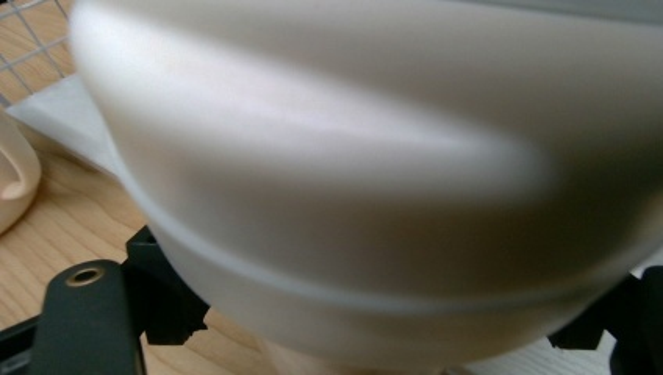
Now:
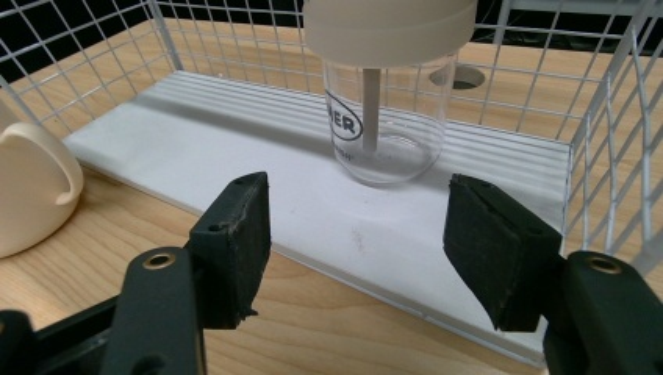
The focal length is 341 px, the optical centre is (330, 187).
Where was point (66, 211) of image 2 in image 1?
[19, 206]
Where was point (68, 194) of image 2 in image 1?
[18, 187]
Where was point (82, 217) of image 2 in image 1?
[40, 215]
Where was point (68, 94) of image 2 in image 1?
[30, 39]
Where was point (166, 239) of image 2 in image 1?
hidden
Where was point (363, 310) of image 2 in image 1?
out of view
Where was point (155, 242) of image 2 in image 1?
hidden
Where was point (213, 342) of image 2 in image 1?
out of view
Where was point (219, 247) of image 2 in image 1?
on the gripper
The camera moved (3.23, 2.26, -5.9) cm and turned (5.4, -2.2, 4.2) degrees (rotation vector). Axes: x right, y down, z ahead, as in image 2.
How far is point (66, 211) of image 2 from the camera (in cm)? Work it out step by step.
Match in image 1: (19, 206)
Lens distortion: small
With the camera's turn undone = (19, 206) rotated by (-5.4, 2.2, -4.2) degrees = (42, 259)
Disparity in y = 259 - 211 = 48 px
Pixels from centre = 259 - 187 = 72 px
Depth = (focal length * move down - pixels from centre * move ahead) / disparity = (341 * 2.26 - 72 * (-5.9)) / 48 = (770.66 - (-424.8)) / 48 = 1195.46 / 48 = 24.9 cm
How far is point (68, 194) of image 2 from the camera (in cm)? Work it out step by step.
Match in image 1: (18, 187)
Lens distortion: small
With the camera's turn undone = (18, 187) rotated by (-5.4, 2.2, -4.2) degrees = (41, 241)
Disparity in y = 241 - 194 = 47 px
Pixels from centre = 241 - 187 = 54 px
Depth = (focal length * move down - pixels from centre * move ahead) / disparity = (341 * 2.26 - 54 * (-5.9)) / 47 = (770.66 - (-318.6)) / 47 = 1089.26 / 47 = 23.2 cm
